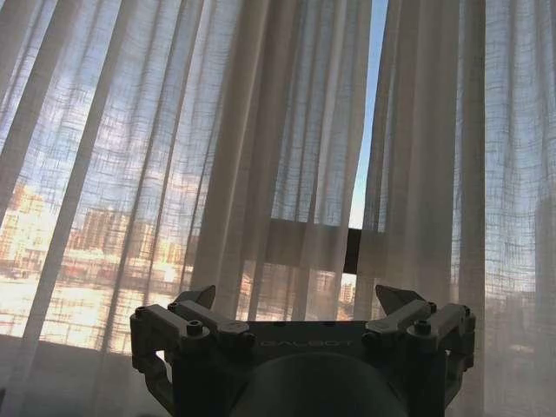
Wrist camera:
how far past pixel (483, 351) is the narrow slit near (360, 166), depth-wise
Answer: Just about 0.92m.
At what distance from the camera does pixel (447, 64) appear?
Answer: The depth is 5.28m.
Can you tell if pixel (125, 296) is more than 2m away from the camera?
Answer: yes
